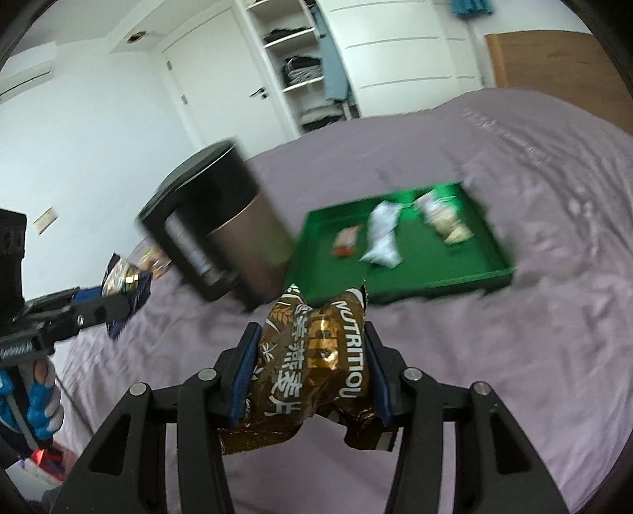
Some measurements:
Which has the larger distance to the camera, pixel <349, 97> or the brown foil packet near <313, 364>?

pixel <349, 97>

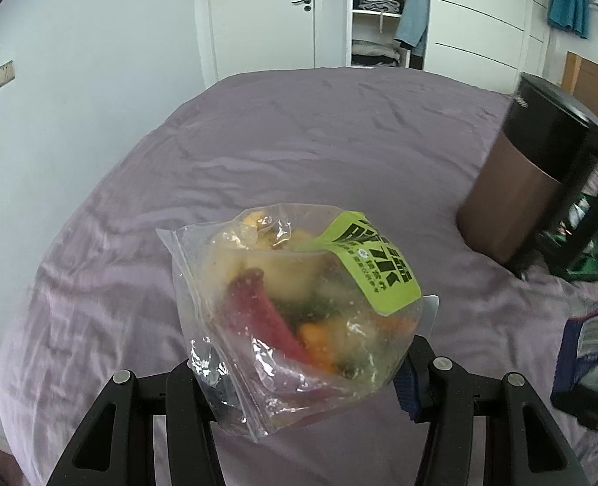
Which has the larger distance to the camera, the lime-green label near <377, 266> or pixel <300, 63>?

pixel <300, 63>

